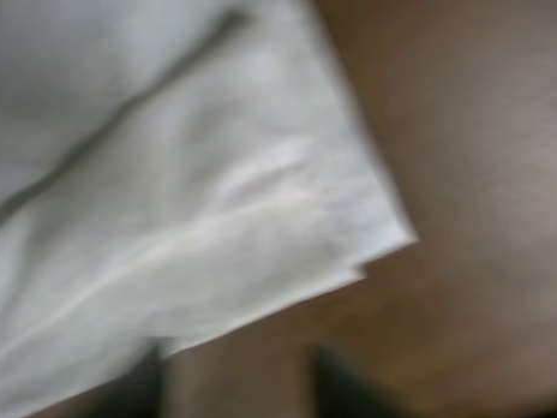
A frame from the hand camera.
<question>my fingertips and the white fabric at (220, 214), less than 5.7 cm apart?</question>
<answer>no</answer>
